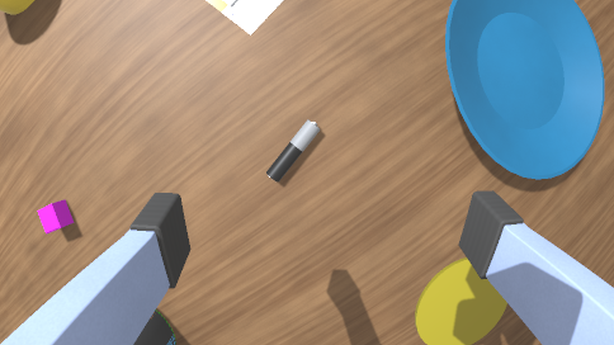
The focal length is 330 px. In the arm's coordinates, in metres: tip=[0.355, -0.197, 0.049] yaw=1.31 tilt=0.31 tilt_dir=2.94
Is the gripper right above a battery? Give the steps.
Battery: at (293, 151)
Where the gripper would land: (314, 175)
Error right in the picture ≈ -0.014 m
Error up in the picture ≈ 0.016 m
Picture right, in the arm's axes = (cos(yaw), sin(yaw)) = (cos(1.31), sin(1.31)) = (0.258, 0.966)
Picture up, in the arm's axes = (-sin(yaw), cos(yaw)) = (-0.966, 0.258)
Move = error right * picture right + error up * picture up = -0.014 * (0.258, 0.966) + 0.016 * (-0.966, 0.258) = (-0.019, -0.009) m
Goal = tip + move = (0.355, -0.197) + (-0.019, -0.009) = (0.336, -0.206) m
Distance to move = sqrt((-0.019)^2 + (-0.009)^2) = 0.021 m
Lined up (within 0.02 m)? 0.021 >= 0.02, so no
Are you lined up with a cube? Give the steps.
Cube: at (55, 216)
Where the gripper would land: (314, 175)
Error right in the picture ≈ -0.198 m
Error up in the picture ≈ -0.032 m
Picture right, in the arm's axes = (cos(yaw), sin(yaw)) = (cos(1.31), sin(1.31)) = (0.258, 0.966)
Picture up, in the arm's axes = (-sin(yaw), cos(yaw)) = (-0.966, 0.258)
Move = error right * picture right + error up * picture up = -0.198 * (0.258, 0.966) + (-0.032) * (-0.966, 0.258) = (-0.020, -0.200) m
Goal = tip + move = (0.355, -0.197) + (-0.020, -0.200) = (0.335, -0.397) m
Distance to move = sqrt((-0.020)^2 + (-0.200)^2) = 0.201 m
Lined up (within 0.02 m)? 0.201 >= 0.02, so no
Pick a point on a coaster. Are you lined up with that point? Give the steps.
Coaster: at (457, 307)
Where the gripper would land: (314, 175)
Error right in the picture ≈ 0.117 m
Error up in the picture ≈ -0.108 m
Picture right, in the arm's axes = (cos(yaw), sin(yaw)) = (cos(1.31), sin(1.31)) = (0.258, 0.966)
Picture up, in the arm's axes = (-sin(yaw), cos(yaw)) = (-0.966, 0.258)
Move = error right * picture right + error up * picture up = 0.117 * (0.258, 0.966) + (-0.108) * (-0.966, 0.258) = (0.135, 0.085) m
Goal = tip + move = (0.355, -0.197) + (0.135, 0.085) = (0.490, -0.112) m
Distance to move = sqrt(0.135^2 + 0.085^2) = 0.160 m
Lined up (within 0.02 m)? 0.160 >= 0.02, so no
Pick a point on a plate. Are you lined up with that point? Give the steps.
Plate: at (524, 69)
Where the gripper would land: (314, 175)
Error right in the picture ≈ 0.165 m
Error up in the picture ≈ 0.082 m
Picture right, in the arm's axes = (cos(yaw), sin(yaw)) = (cos(1.31), sin(1.31)) = (0.258, 0.966)
Picture up, in the arm's axes = (-sin(yaw), cos(yaw)) = (-0.966, 0.258)
Move = error right * picture right + error up * picture up = 0.165 * (0.258, 0.966) + 0.082 * (-0.966, 0.258) = (-0.037, 0.181) m
Goal = tip + move = (0.355, -0.197) + (-0.037, 0.181) = (0.318, -0.016) m
Distance to move = sqrt((-0.037)^2 + 0.181^2) = 0.185 m
Lined up (within 0.02 m)? 0.185 >= 0.02, so no
